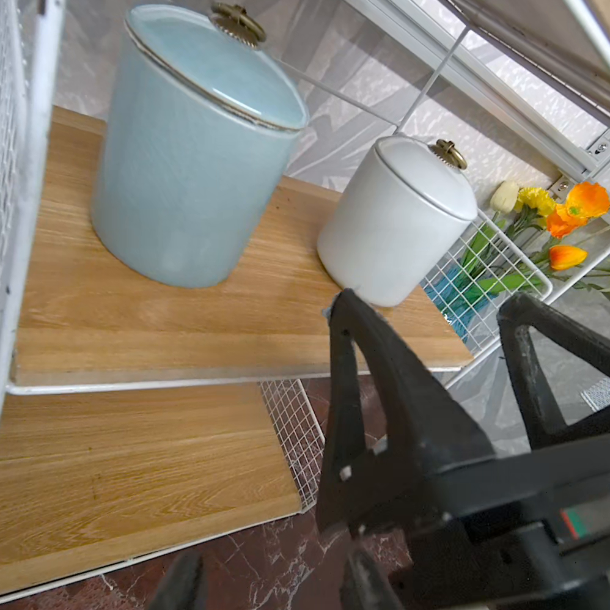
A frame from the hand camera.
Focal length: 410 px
width of the white jar at (x=404, y=212) (cm): 7.0
more distant of the white jar at (x=404, y=212) / the small blue canister: white jar
